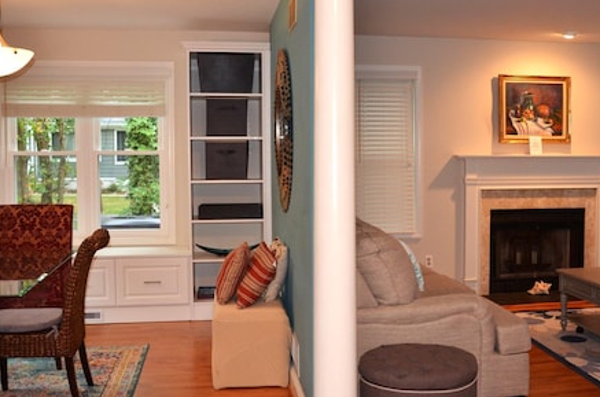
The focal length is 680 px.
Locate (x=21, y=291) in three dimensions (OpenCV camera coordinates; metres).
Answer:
(-1.40, 0.47, 3.57)

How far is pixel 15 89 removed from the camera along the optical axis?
19.5 feet

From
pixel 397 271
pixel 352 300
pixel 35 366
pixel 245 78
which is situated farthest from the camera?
pixel 245 78

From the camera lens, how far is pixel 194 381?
14.2ft

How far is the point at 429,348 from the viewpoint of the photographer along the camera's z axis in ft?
10.7

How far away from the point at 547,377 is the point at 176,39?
4033mm

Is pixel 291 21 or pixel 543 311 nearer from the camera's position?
pixel 291 21

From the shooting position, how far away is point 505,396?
11.7 feet

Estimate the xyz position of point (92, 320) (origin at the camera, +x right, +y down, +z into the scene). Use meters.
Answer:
(-1.69, 0.99, 5.76)

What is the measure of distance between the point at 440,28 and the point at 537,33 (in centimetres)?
95

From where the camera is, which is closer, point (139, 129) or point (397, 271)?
point (397, 271)

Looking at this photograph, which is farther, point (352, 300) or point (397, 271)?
point (397, 271)

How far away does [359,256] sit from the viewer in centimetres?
352

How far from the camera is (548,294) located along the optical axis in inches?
252

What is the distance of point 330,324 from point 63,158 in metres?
4.05

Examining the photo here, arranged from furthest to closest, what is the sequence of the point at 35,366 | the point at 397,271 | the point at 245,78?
the point at 245,78
the point at 35,366
the point at 397,271

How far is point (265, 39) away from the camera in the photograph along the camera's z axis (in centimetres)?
586

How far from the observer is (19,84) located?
5.94m

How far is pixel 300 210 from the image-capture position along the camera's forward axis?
3.70 meters

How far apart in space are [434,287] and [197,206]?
261 centimetres

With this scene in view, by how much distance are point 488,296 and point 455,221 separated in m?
0.78

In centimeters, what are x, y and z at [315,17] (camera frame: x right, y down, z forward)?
(6, -78, 290)

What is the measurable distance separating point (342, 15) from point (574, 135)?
454cm
